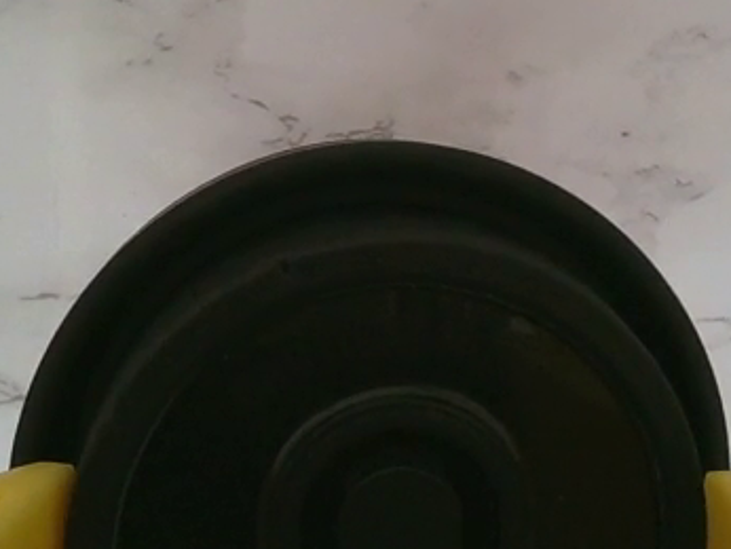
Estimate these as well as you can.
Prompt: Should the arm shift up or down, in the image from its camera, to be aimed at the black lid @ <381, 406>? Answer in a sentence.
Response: Nudge it up.

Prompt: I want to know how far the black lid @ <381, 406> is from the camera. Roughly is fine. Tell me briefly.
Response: About 3 inches from the camera.

